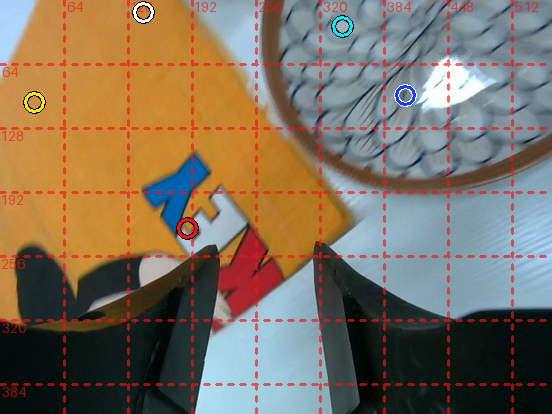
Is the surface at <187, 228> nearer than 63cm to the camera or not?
Yep
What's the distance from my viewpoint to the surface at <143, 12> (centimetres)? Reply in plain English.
Roughly 31.5cm.
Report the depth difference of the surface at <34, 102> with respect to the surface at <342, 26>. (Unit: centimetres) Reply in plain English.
16.4cm more distance.
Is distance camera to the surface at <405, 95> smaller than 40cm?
Yep
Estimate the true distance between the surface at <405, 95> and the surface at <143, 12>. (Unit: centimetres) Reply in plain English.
Best guess: 25.4cm.
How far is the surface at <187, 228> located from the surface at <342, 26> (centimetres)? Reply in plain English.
Best guess: 20.8cm.
